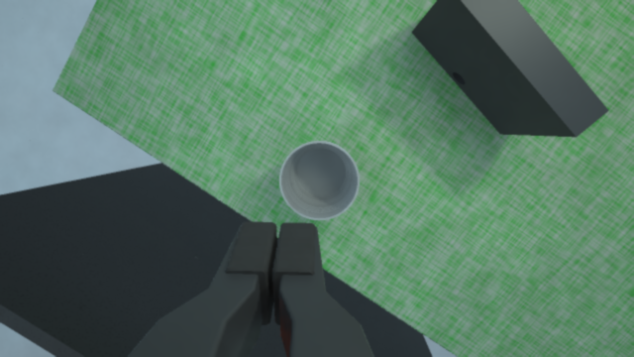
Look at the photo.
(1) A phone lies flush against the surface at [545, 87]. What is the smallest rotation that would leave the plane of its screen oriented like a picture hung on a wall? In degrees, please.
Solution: 90
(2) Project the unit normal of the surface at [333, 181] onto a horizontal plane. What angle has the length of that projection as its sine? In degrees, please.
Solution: 0
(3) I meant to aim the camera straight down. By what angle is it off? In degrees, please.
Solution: 9
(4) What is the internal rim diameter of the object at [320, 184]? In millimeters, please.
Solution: 86
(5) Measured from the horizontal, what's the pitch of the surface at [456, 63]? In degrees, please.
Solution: 90
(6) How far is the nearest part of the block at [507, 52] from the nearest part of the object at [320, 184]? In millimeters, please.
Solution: 158
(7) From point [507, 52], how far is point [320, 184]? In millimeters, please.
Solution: 252
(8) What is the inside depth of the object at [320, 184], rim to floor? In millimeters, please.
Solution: 72
